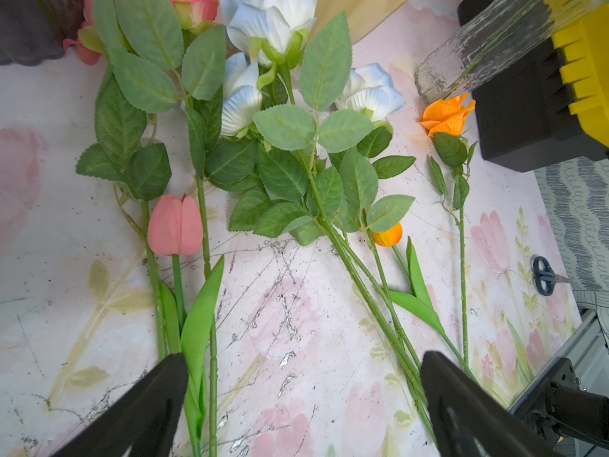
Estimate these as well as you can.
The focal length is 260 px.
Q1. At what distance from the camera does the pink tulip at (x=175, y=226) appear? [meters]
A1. 0.179 meters.

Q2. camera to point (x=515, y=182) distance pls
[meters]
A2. 0.517 meters.

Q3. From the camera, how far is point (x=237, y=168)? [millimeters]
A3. 228 millimeters.

